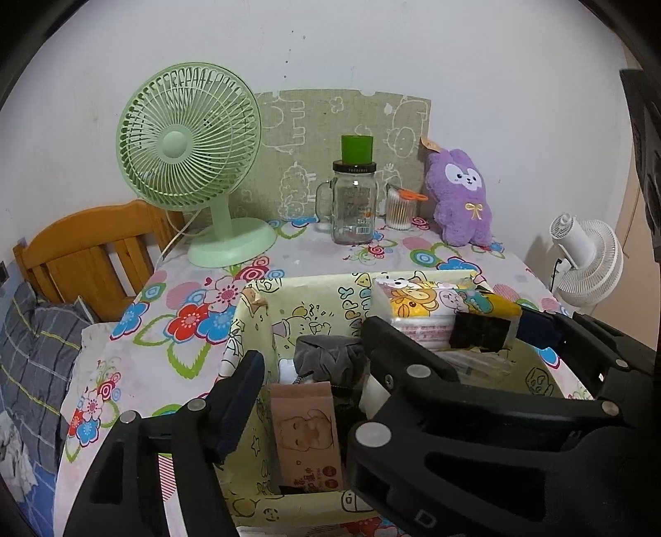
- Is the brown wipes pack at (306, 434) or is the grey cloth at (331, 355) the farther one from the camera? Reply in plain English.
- Between the brown wipes pack at (306, 434) and the grey cloth at (331, 355), the object deeper in the scene is the grey cloth.
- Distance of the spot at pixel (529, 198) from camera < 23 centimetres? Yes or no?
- No
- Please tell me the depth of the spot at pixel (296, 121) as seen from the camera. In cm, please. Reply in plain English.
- In camera coordinates, the spot at pixel (296, 121) has a depth of 42 centimetres.
